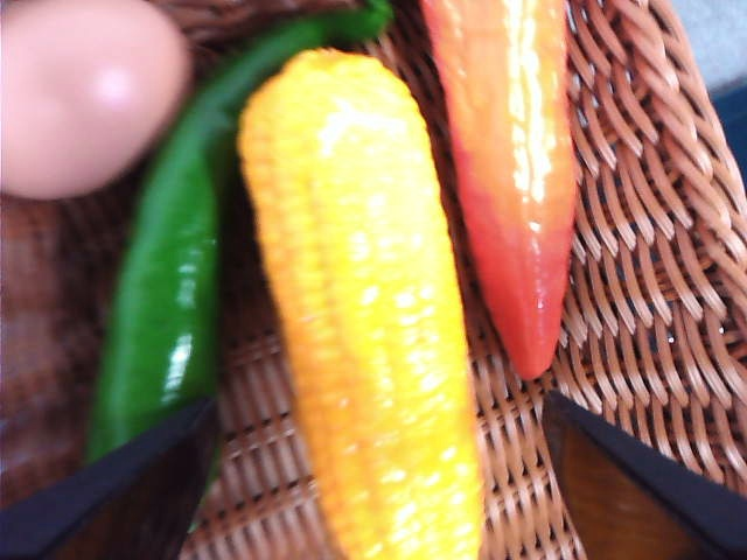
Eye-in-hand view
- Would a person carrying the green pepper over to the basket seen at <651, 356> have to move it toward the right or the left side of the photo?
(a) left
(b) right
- b
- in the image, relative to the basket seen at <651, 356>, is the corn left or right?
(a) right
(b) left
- b
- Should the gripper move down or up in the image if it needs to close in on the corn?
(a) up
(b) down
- a
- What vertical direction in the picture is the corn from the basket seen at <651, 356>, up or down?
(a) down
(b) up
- b
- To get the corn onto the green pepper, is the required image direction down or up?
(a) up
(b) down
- b
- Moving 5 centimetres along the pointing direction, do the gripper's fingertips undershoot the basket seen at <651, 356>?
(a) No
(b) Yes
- a
